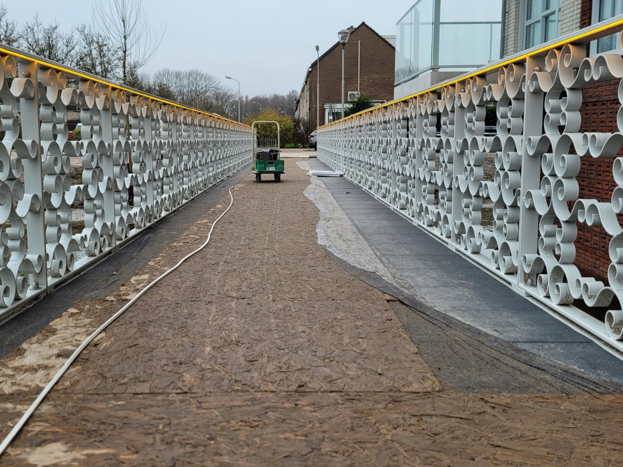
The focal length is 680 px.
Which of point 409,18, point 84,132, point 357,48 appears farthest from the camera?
point 357,48

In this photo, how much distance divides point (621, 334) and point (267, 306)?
249 centimetres

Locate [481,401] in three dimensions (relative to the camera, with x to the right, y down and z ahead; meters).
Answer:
(0.87, 0.86, 3.57)

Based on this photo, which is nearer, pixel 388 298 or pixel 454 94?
pixel 388 298

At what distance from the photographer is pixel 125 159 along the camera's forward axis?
27.2 ft

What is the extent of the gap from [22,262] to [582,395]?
13.2ft

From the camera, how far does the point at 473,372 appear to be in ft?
13.1

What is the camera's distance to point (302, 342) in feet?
14.7

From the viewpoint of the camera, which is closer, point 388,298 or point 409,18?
point 388,298

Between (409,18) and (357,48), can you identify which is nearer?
(409,18)

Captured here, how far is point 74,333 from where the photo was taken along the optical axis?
15.2 feet

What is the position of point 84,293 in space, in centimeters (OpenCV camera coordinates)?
(-197, 52, 582)

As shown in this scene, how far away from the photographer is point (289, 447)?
301 cm

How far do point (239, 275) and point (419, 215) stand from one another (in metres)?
4.35

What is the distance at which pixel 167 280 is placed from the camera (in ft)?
20.5

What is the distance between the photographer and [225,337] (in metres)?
4.56

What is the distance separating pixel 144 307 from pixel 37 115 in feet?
5.99

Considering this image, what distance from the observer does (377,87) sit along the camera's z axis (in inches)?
2657

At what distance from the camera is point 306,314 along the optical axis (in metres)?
5.18

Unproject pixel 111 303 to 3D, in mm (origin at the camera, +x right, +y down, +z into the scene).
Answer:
(-1626, 568, 5442)

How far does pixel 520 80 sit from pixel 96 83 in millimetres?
4373

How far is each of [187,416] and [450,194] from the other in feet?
18.8

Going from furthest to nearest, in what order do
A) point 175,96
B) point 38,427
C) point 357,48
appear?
1. point 357,48
2. point 175,96
3. point 38,427
